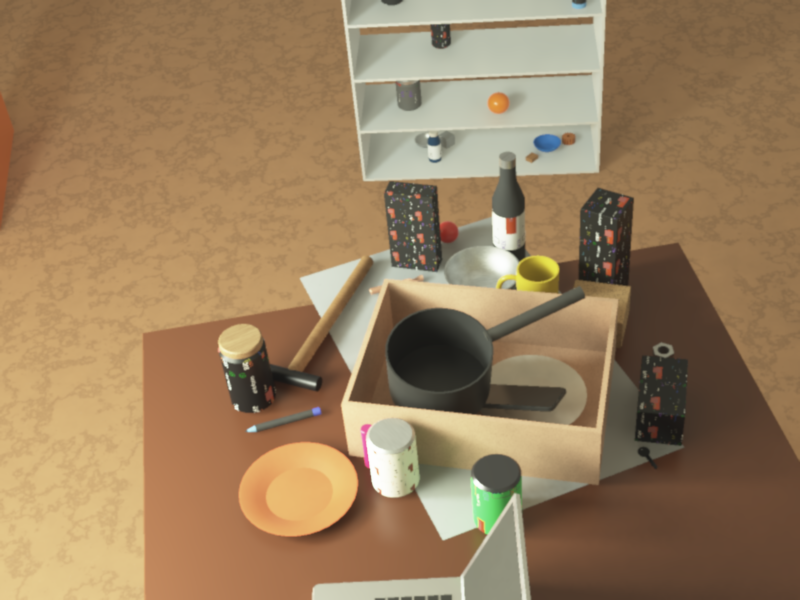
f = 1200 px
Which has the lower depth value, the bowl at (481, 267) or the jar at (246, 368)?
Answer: the jar
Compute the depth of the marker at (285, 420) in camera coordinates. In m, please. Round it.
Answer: 2.0 m
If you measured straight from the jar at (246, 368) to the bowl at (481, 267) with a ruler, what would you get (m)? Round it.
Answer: 0.5 m
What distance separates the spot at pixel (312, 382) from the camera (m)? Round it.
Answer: 2.0 m
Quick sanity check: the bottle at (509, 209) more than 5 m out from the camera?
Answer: nope
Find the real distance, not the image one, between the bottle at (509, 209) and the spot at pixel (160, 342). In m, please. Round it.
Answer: 0.7 m
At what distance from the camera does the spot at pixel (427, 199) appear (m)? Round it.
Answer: 2.1 m
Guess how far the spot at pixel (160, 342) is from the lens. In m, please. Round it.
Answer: 2.2 m
